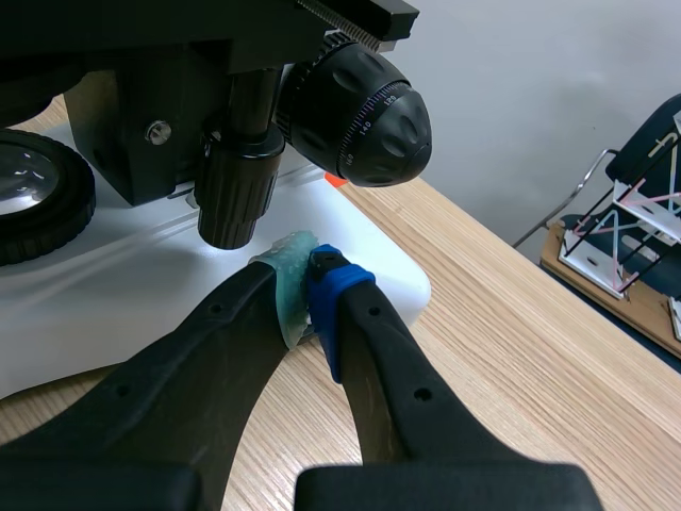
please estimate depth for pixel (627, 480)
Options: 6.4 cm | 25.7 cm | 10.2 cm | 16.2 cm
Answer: 25.7 cm
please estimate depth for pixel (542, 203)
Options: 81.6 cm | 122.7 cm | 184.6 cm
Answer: 122.7 cm
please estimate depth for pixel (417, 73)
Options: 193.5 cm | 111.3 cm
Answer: 111.3 cm
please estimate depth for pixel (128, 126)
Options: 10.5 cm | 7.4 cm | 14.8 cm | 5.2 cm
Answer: 14.8 cm
